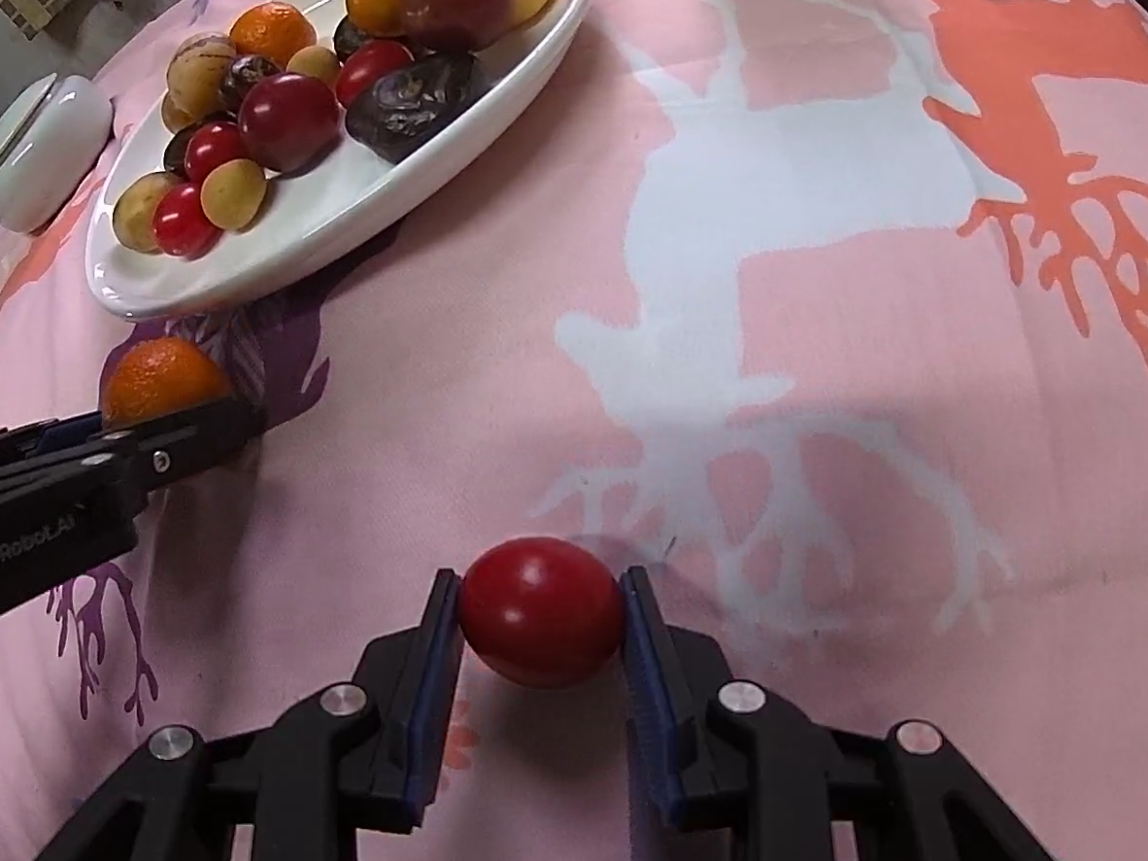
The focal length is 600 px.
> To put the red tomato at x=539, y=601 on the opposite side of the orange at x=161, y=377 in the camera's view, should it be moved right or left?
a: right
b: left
b
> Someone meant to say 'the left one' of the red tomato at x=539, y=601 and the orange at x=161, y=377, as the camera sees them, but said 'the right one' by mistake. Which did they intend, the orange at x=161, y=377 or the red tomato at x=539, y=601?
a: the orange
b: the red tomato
a
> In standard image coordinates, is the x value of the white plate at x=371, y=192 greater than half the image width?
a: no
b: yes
a
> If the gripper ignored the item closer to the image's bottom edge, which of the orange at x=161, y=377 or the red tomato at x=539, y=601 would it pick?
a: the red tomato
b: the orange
b
